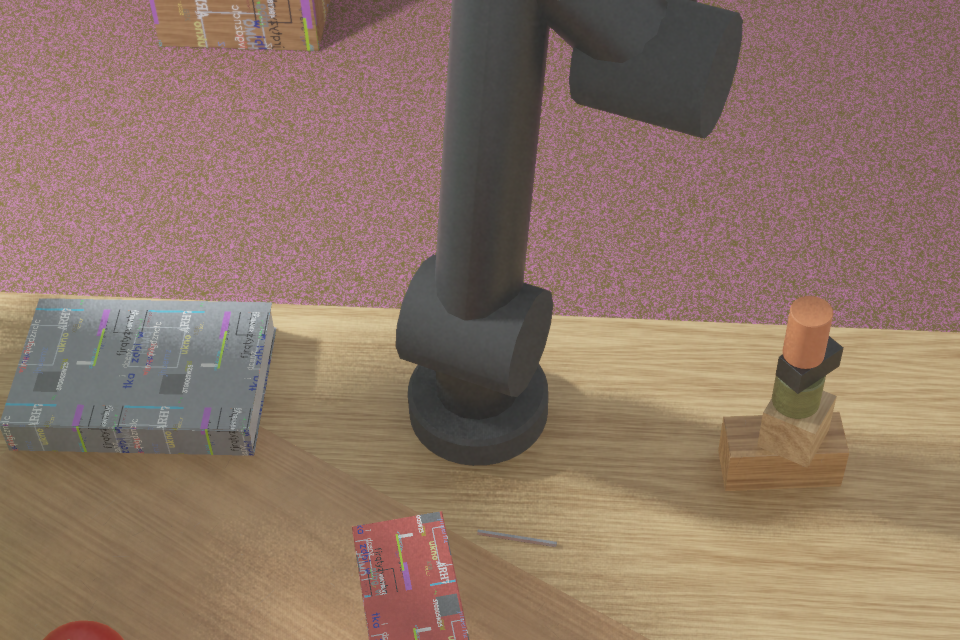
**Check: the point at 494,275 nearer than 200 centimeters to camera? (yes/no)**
yes

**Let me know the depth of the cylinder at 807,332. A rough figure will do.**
116 centimeters

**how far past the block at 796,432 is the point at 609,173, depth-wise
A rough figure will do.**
143 centimeters

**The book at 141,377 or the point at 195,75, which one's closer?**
the book at 141,377

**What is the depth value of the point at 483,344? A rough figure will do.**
123 centimeters

